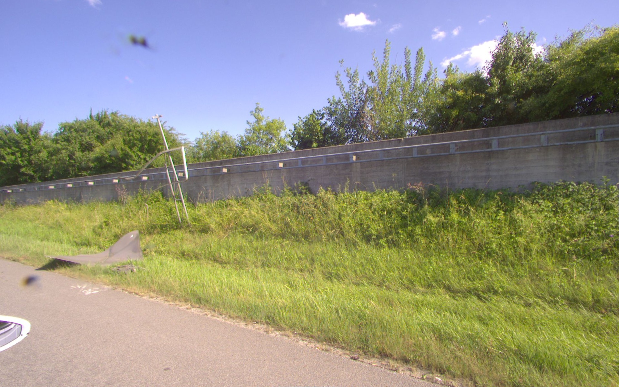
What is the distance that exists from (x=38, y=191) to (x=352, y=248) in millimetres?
23537

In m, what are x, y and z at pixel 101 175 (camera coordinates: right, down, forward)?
(-10.79, -1.19, 16.40)

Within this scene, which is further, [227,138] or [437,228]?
[227,138]

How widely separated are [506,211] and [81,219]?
1602cm

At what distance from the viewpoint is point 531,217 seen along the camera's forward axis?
5.84 m

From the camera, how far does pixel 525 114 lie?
24.3 ft

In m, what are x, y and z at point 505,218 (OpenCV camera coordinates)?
(3.71, 0.35, 6.02)

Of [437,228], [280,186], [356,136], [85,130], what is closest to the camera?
[437,228]

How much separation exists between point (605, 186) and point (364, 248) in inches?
177

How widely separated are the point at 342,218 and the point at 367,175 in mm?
1464

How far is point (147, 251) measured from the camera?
951 centimetres

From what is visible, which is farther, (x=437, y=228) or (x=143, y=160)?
(x=143, y=160)

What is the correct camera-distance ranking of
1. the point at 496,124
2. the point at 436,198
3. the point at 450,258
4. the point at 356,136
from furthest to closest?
1. the point at 356,136
2. the point at 496,124
3. the point at 436,198
4. the point at 450,258

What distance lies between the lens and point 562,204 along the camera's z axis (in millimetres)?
5836

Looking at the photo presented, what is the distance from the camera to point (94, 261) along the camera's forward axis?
8062 mm

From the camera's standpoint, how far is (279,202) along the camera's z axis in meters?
8.99

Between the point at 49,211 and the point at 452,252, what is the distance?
20463mm

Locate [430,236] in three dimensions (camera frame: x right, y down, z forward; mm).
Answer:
(2470, 728, 6486)

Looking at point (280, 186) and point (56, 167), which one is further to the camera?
point (56, 167)

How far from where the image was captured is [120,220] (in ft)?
40.3

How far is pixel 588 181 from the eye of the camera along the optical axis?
20.2 feet

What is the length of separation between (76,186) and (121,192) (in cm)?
605

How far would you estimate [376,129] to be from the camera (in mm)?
11051
